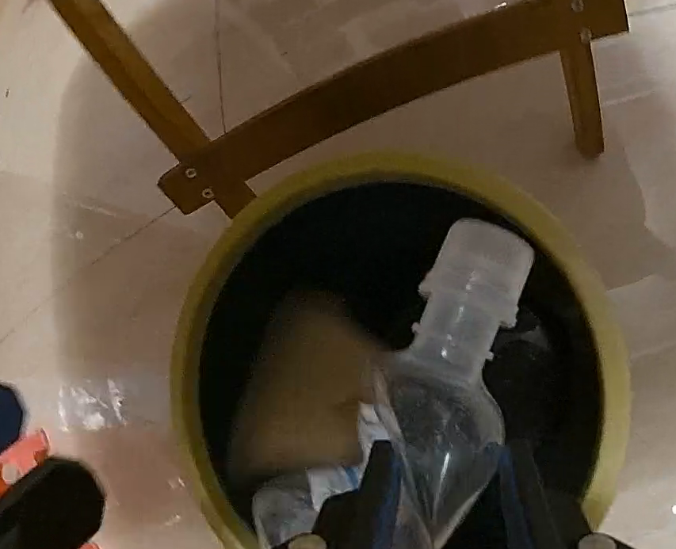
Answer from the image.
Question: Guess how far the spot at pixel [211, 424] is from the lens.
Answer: Looks like 26.3 cm.

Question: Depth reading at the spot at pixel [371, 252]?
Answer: Around 30.0 cm.

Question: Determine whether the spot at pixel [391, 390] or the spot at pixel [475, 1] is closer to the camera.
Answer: Going with the spot at pixel [391, 390].

